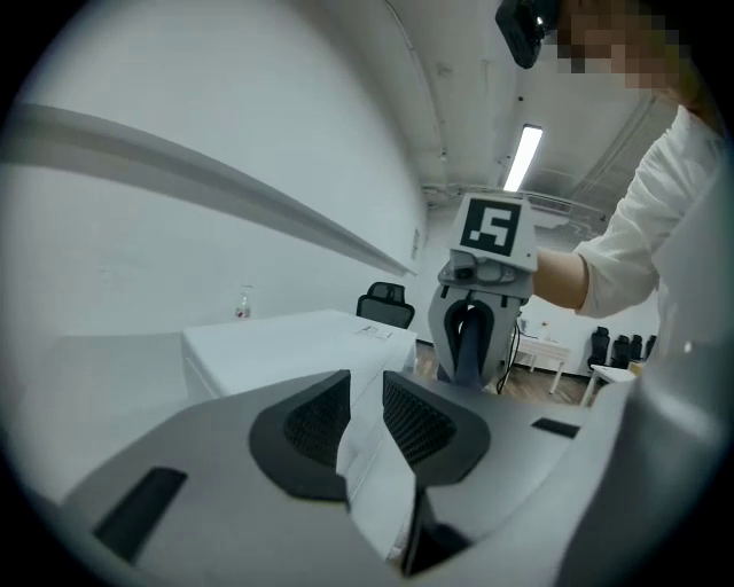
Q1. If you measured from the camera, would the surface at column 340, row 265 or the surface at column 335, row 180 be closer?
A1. surface at column 335, row 180

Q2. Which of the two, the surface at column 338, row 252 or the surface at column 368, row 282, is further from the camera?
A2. surface at column 368, row 282

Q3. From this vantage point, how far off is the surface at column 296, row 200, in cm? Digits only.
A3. 83

